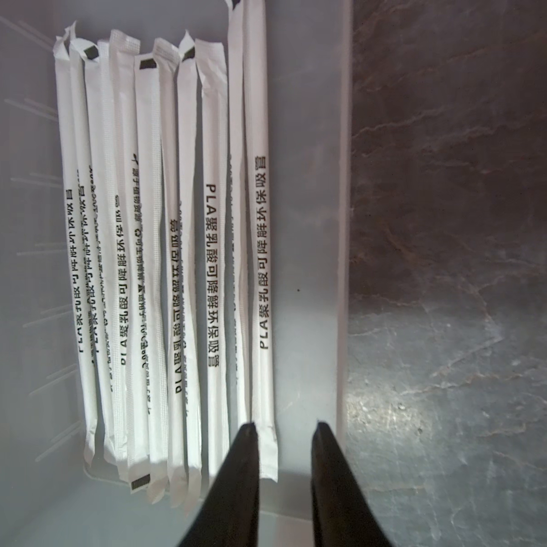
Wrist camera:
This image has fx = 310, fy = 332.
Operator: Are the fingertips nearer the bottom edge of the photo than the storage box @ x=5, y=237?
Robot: Yes
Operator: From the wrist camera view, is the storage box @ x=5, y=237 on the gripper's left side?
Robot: Yes
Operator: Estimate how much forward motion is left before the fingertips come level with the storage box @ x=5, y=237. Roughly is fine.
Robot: 8 cm
